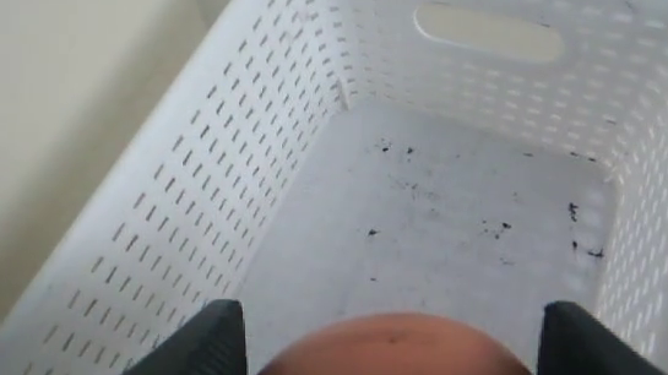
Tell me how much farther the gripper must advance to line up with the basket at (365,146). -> Approximately 151 mm.
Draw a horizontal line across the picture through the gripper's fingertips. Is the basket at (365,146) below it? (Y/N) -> N.
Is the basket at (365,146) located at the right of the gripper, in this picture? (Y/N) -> N
